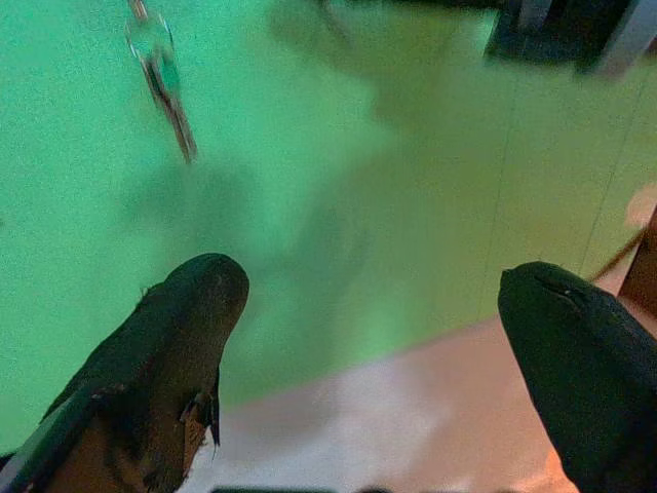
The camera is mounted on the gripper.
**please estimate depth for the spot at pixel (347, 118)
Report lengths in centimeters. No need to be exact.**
25 centimeters.

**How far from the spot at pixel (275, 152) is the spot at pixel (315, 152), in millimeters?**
25 millimeters.

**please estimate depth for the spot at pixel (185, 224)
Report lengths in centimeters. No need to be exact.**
25 centimeters.

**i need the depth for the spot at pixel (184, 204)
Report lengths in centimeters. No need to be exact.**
25 centimeters.

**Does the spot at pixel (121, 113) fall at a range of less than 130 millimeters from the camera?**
No.

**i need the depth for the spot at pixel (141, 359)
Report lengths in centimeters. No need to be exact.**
6 centimeters.

